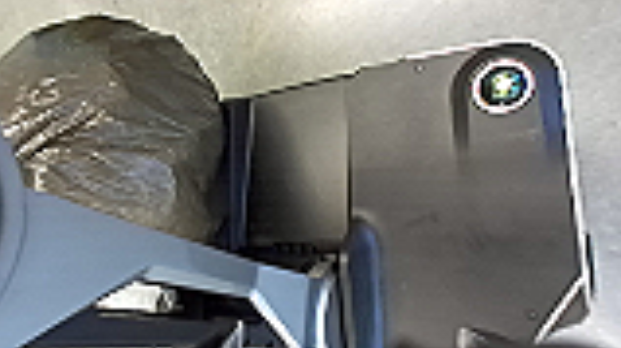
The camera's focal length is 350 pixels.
Given 50 cm, is the spot at (400, 334) nearer the camera than that? Reply YES or NO.
YES
distance the spot at (236, 263) and the spot at (44, 244)
14.3 cm
Could you work out the distance between the spot at (279, 84) and the spot at (400, 334)?
58.1 cm
Camera-wise, the spot at (279, 84) or the spot at (310, 283), which is closer?
the spot at (310, 283)
